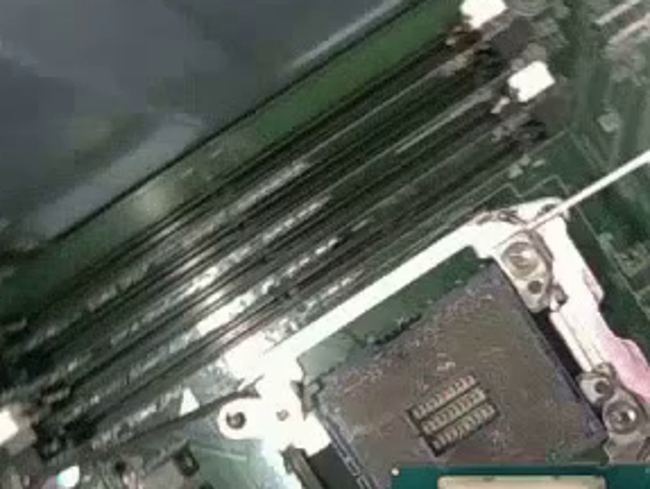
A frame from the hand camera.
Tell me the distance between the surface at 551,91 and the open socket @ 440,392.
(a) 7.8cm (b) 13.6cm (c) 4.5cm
a
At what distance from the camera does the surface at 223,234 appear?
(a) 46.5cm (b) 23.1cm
b
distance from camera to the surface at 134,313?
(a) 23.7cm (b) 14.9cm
a
